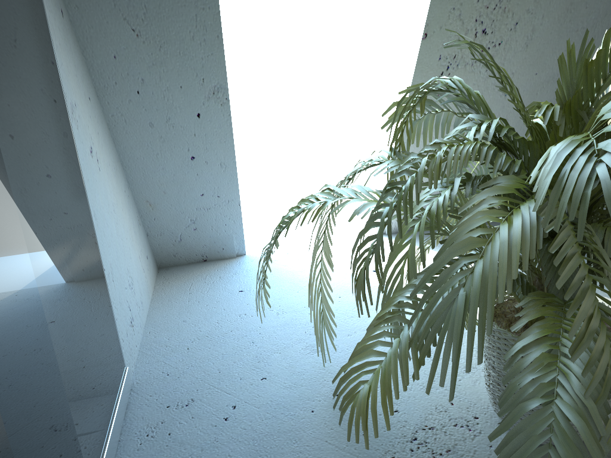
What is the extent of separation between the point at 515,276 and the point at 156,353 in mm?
1287

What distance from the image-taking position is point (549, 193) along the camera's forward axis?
33.7 inches

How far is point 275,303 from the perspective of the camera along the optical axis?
2.01 m

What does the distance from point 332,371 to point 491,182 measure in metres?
0.82

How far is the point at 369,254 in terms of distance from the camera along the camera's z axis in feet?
2.97

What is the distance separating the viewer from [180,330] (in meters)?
1.87

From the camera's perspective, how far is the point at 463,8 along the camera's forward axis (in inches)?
67.9

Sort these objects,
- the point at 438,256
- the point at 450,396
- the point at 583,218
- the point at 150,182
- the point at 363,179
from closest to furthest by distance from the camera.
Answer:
1. the point at 583,218
2. the point at 450,396
3. the point at 438,256
4. the point at 150,182
5. the point at 363,179

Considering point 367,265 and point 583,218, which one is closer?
point 583,218

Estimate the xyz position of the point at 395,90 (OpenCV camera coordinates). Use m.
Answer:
(0.36, -0.55, 2.10)

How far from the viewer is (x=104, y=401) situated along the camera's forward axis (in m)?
1.26

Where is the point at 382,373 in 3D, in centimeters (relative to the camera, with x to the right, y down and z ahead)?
(12, 23, 86)

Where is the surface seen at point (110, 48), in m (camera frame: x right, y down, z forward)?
(-0.58, -0.54, 1.58)

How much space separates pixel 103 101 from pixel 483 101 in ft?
3.94

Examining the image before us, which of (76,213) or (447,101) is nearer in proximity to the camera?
(447,101)

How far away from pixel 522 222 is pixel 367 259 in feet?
0.83

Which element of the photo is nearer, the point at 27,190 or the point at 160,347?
the point at 27,190

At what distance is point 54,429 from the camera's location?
928mm

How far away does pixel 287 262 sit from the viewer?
243 centimetres

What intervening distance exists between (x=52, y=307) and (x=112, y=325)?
0.47 metres

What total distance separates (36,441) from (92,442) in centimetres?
31

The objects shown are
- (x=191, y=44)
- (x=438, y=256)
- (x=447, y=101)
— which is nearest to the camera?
(x=438, y=256)

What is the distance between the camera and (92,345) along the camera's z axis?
1.24m
